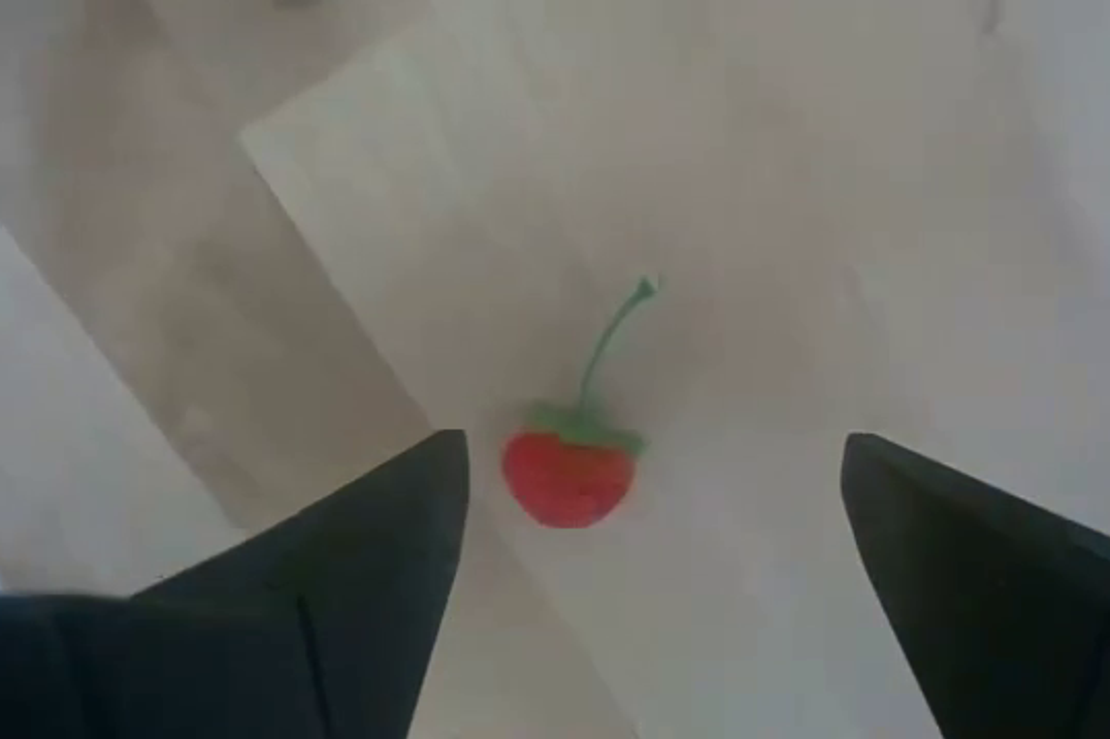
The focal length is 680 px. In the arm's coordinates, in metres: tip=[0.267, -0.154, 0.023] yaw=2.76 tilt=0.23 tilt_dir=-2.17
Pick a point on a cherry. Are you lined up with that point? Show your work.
Cherry: pixel (568, 475)
Spot straight below the gripper: (633, 439)
Offset right in the picture ~ -0.014 m
Offset up in the picture ~ -0.007 m
Picture right, in the arm's axes = (cos(yaw), sin(yaw)) = (cos(2.76), sin(2.76)) = (-0.928, 0.372)
Picture up, in the arm's axes = (-sin(yaw), cos(yaw)) = (-0.372, -0.928)
Move = offset right * picture right + offset up * picture up = -0.014 * (-0.928, 0.372) + (-0.007) * (-0.372, -0.928) = (0.016, 0.001) m
Target = tip + move = (0.267, -0.154) + (0.016, 0.001) = (0.283, -0.153) m
Distance to move = sqrt(0.016**2 + 0.001**2) = 0.016 m
Lined up (within 0.02 m)? 0.016 < 0.02, so yes
